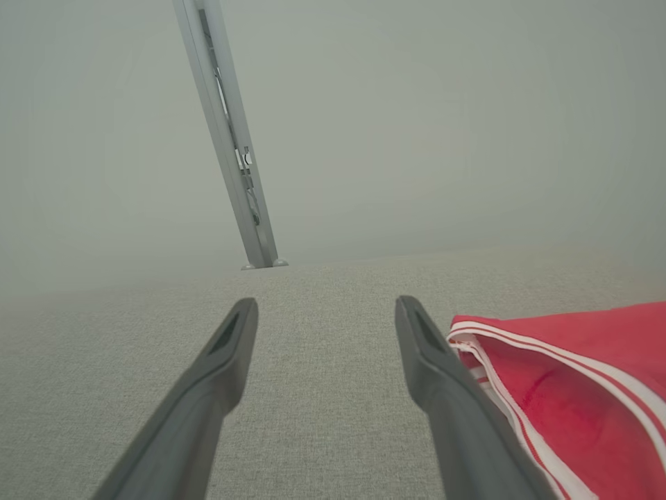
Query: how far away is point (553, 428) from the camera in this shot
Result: roughly 18.9 centimetres
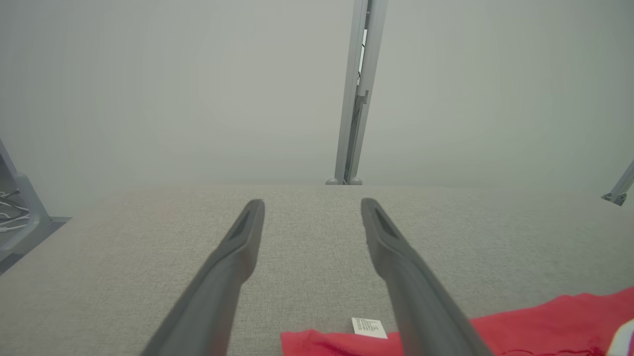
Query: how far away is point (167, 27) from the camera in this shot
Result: roughly 55.0 centimetres
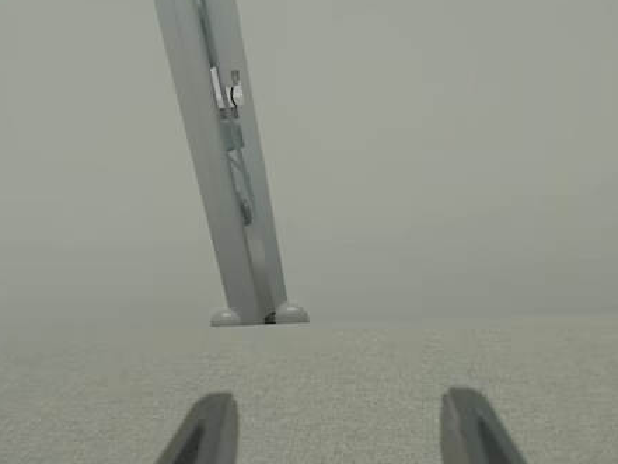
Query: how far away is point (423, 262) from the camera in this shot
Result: roughly 76.5 centimetres
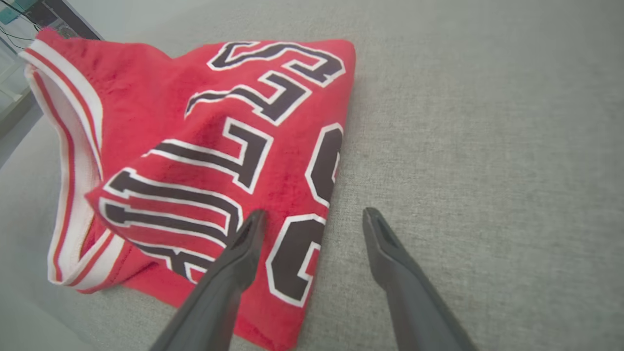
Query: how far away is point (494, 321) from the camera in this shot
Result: roughly 8.7 centimetres
